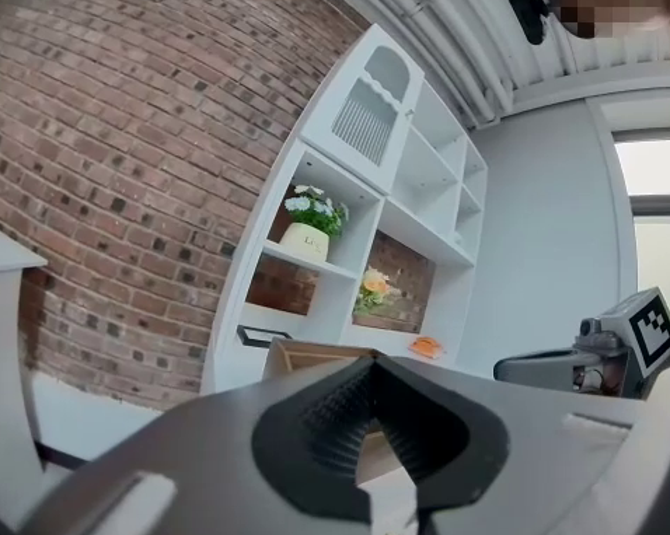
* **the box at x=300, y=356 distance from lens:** 10.2 in.
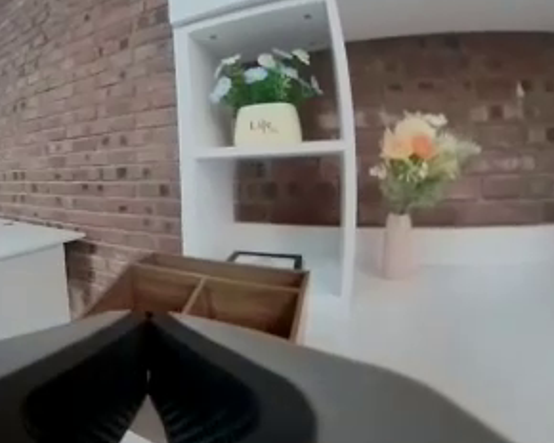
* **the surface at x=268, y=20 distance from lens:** 17.8 in.
